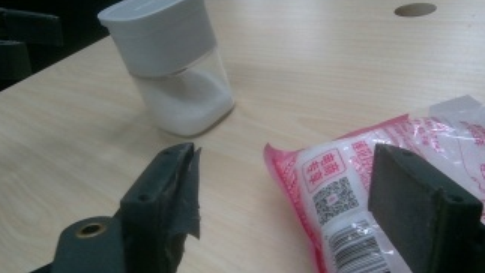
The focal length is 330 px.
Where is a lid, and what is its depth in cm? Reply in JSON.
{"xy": [156, 23], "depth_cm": 24.5}
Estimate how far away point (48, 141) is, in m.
0.367
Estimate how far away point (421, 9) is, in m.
0.423
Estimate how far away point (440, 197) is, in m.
0.068
